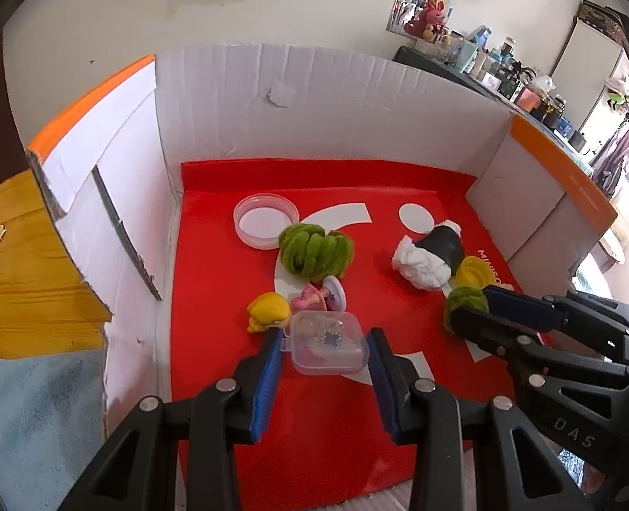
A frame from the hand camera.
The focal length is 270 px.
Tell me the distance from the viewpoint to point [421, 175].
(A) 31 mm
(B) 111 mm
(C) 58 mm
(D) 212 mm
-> D
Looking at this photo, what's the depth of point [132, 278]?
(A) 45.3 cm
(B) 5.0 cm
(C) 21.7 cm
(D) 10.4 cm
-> D
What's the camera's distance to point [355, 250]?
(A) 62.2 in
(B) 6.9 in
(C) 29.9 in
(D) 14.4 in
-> B
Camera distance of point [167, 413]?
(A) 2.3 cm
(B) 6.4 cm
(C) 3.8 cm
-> B
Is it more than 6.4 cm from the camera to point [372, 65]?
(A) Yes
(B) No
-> A
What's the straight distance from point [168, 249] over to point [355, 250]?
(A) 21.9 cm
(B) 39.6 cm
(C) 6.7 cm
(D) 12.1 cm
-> D
